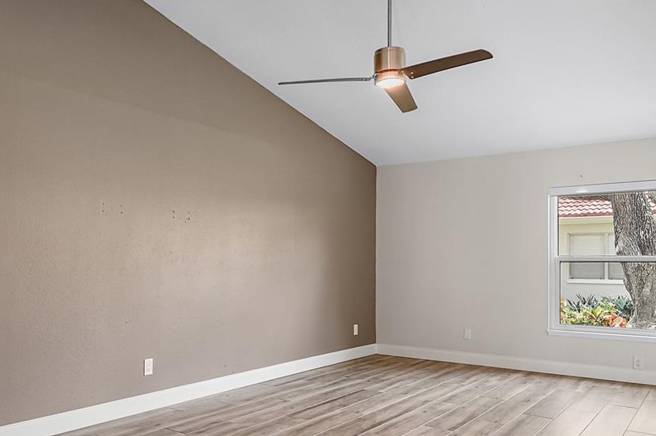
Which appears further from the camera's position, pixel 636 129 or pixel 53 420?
pixel 636 129

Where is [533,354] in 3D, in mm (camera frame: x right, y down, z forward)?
(2083, 1410, 6529)

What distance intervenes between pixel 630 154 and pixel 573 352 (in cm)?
197

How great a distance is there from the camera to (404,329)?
7.41m

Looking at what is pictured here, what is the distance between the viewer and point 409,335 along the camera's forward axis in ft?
24.2

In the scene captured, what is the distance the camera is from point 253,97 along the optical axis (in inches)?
231

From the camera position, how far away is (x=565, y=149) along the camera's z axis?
21.6ft

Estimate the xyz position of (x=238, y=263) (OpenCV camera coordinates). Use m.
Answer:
(-0.81, 0.42, 5.57)

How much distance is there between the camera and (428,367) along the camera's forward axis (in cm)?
668

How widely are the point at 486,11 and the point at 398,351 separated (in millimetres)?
4226

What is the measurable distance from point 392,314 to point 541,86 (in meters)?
3.24

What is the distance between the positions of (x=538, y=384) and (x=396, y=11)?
11.7 ft

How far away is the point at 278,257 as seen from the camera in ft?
19.9

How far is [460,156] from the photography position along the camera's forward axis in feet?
23.3

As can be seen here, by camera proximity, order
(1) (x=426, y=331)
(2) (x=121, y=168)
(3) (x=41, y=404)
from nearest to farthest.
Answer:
(3) (x=41, y=404)
(2) (x=121, y=168)
(1) (x=426, y=331)

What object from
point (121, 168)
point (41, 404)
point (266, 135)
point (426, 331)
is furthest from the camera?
point (426, 331)

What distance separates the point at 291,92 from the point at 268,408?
9.74 ft

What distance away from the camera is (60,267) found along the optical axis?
4056 millimetres

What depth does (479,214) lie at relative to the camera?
698cm

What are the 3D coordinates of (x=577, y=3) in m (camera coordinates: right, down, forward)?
(1.56, -1.34, 4.23)

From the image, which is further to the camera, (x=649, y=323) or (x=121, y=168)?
(x=649, y=323)

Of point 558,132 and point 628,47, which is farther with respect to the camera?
point 558,132

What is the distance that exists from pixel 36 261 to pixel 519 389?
4.12 meters
